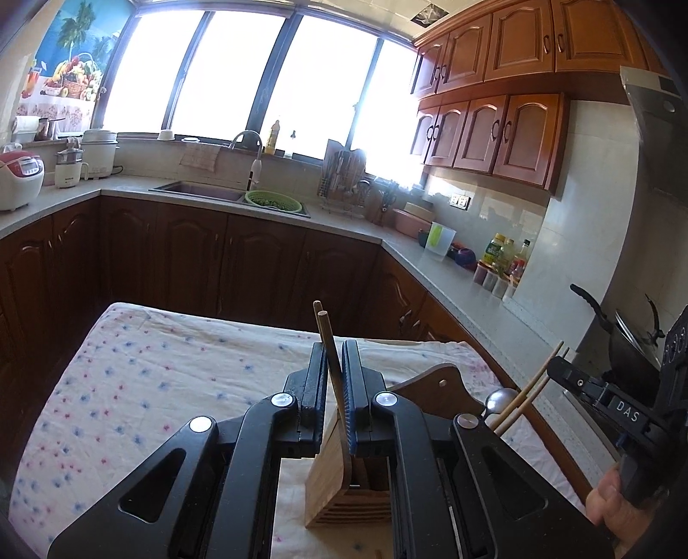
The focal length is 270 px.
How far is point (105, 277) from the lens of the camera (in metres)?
1.043

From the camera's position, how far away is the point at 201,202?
1.020 metres

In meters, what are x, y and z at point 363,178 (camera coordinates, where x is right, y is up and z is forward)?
(0.194, 0.610, 1.475)

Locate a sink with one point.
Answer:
(198, 189)

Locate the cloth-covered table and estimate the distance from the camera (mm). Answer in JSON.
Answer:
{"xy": [151, 379], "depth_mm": 276}

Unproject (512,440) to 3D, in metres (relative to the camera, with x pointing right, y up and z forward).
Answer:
(0.318, -0.277, 0.321)

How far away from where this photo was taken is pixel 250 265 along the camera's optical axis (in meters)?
1.193

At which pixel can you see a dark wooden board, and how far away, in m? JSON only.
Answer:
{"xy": [439, 387], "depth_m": 0.181}

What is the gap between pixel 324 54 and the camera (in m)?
1.377

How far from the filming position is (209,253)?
1125mm

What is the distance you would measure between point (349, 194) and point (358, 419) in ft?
4.971

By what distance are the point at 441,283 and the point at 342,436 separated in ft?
2.583

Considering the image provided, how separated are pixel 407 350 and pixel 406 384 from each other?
0.348 metres

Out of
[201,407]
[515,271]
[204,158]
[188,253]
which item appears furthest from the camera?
[204,158]

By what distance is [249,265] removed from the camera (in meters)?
1.192

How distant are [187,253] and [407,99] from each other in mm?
1730

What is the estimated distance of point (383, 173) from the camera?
5.982 ft

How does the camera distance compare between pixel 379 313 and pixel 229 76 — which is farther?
pixel 229 76

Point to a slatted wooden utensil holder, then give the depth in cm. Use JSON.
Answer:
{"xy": [331, 486], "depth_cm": 14.3}

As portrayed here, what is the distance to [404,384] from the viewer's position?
18.3 centimetres

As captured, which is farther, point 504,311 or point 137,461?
point 504,311

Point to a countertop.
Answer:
(452,280)

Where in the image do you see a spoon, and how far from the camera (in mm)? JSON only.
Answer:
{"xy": [501, 398], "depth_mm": 194}
